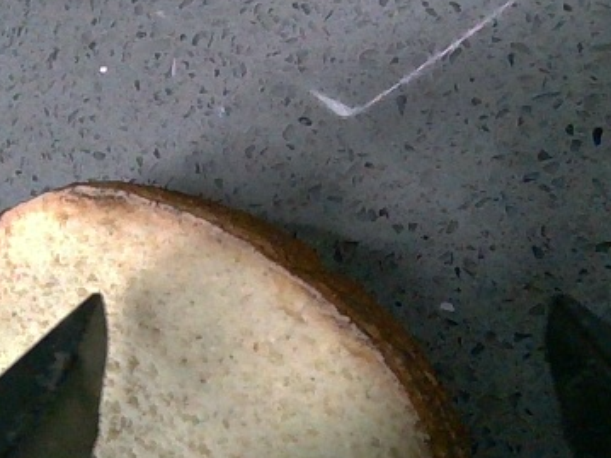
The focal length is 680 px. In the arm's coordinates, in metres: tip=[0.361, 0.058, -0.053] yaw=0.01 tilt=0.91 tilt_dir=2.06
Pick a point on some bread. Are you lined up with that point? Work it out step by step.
Bread: at (278, 424)
Where the gripper would land if lowered straight down: (310, 311)
Gap right in the picture ~ -0.003 m
Gap up in the picture ~ -0.015 m
Picture right, in the arm's axes = (cos(yaw), sin(yaw)) = (cos(0.01), sin(0.01)) = (1.000, 0.010)
Picture up, in the arm's axes = (-sin(yaw), cos(yaw)) = (-0.010, 1.000)
Move = gap right * picture right + gap up * picture up = -0.003 * (1.000, 0.010) + (-0.015) * (-0.010, 1.000) = (-0.003, -0.015) m
Goal = tip + move = (0.361, 0.058) + (-0.003, -0.015) = (0.358, 0.043) m
Distance to move = sqrt((-0.003)**2 + (-0.015)**2) = 0.015 m
Lined up (within 0.02 m)? 0.015 < 0.02, so yes
